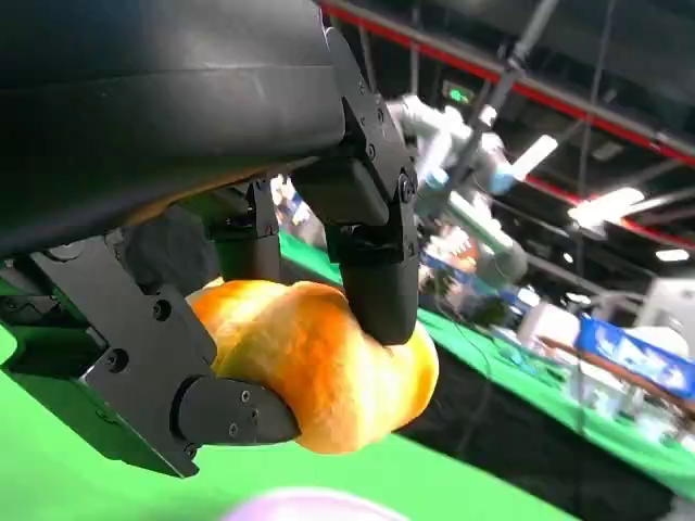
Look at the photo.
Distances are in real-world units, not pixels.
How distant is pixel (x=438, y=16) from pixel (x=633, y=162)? 2.80 m
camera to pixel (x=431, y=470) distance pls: 0.41 m
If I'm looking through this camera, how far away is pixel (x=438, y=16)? 4.21 m
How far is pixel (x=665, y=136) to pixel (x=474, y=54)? 1.93 m
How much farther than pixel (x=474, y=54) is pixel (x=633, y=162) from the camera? 0.71 m
